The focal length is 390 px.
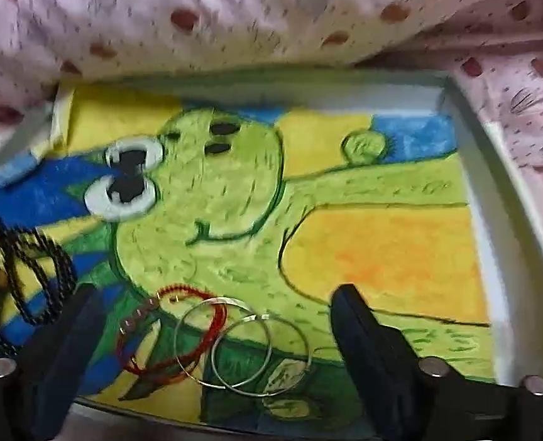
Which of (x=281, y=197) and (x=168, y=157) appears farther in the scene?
(x=168, y=157)

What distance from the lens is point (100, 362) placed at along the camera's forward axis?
164 mm

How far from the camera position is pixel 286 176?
0.819 ft

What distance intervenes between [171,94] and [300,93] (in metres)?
0.105

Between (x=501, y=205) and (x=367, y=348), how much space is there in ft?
0.519

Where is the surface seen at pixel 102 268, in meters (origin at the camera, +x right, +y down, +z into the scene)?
(-0.096, 0.029, 0.206)

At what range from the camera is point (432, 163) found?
24.9 centimetres

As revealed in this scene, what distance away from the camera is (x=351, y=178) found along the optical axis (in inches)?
9.63

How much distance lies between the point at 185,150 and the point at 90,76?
9.9cm

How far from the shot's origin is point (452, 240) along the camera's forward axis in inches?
8.12

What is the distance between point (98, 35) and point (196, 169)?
11.5 centimetres

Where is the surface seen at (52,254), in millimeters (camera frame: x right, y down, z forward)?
(-132, 23, 208)

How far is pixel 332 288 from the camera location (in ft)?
0.633

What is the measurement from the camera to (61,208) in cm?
24.0

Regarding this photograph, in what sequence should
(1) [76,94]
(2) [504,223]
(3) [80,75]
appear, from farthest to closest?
(1) [76,94], (3) [80,75], (2) [504,223]

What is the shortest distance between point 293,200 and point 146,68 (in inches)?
5.59

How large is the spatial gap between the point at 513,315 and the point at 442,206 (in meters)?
0.083

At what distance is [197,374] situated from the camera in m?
0.163

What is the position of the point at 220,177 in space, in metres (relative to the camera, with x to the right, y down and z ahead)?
(-0.033, -0.028, 0.253)

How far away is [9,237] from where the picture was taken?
0.206m

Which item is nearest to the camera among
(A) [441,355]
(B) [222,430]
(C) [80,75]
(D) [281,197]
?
(B) [222,430]

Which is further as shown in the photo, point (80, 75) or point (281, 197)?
point (80, 75)
